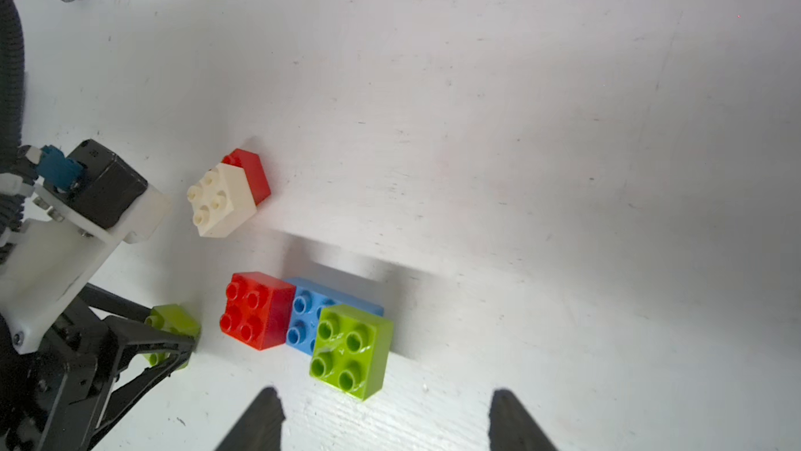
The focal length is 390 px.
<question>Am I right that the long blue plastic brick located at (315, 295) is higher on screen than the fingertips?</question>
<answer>yep</answer>
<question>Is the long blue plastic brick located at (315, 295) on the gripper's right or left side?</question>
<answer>left</answer>
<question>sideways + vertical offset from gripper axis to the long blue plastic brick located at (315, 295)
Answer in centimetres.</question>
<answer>left: 3 cm; down: 6 cm</answer>
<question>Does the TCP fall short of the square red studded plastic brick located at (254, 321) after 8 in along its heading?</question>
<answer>nope</answer>
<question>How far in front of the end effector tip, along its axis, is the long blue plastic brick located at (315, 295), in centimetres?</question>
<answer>10 cm</answer>
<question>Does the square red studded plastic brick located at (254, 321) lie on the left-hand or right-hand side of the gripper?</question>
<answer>left</answer>
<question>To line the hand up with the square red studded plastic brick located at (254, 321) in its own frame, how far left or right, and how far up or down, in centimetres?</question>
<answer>left: 6 cm; down: 6 cm</answer>
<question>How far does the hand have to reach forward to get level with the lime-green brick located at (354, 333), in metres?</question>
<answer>0.07 m</answer>
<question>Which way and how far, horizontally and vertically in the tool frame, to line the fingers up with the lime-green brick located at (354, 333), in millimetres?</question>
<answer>left: 11 mm; down: 47 mm</answer>
